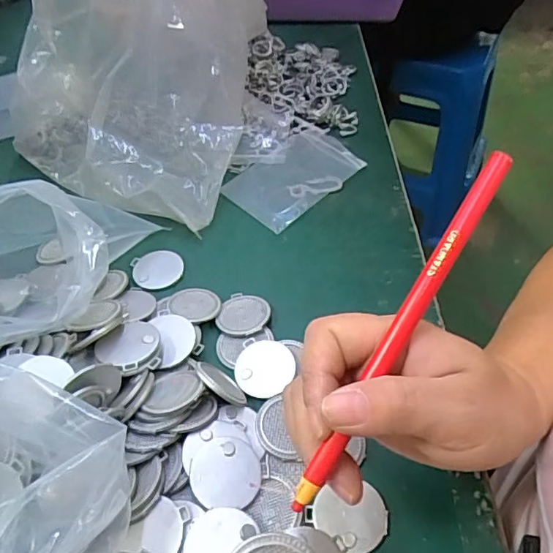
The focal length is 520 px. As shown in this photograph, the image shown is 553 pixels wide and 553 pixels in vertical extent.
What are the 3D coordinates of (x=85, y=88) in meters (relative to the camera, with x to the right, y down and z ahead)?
(-0.189, -0.186, 0.512)

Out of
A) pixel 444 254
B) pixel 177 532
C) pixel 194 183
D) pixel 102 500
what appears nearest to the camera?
pixel 444 254

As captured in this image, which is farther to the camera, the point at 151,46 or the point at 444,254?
the point at 151,46

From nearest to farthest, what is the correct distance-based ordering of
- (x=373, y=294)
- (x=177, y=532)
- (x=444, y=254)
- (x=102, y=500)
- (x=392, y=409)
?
(x=392, y=409), (x=444, y=254), (x=102, y=500), (x=177, y=532), (x=373, y=294)

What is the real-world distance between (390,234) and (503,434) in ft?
0.864

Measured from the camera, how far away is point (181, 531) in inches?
10.93

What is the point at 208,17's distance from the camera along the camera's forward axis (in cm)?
46.9

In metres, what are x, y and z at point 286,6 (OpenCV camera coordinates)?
(0.013, -0.353, 0.677)

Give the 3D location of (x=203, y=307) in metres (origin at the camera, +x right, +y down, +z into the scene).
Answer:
(-0.055, 0.023, 0.391)

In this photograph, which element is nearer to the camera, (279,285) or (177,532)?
(177,532)

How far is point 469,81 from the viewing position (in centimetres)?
112.2

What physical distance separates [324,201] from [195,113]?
0.633 ft

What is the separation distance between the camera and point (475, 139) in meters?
1.295

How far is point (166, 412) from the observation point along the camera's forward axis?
0.304 metres

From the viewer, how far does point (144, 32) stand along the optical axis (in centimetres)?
46.6

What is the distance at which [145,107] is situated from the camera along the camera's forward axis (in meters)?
0.539

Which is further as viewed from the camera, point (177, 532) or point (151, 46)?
point (151, 46)

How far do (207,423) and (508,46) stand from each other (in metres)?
1.998

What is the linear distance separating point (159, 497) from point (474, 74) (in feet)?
3.642

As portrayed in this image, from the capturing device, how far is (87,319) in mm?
362

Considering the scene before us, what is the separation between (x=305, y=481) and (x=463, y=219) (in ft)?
0.396

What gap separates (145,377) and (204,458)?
65 mm

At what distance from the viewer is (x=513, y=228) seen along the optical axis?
4.802ft
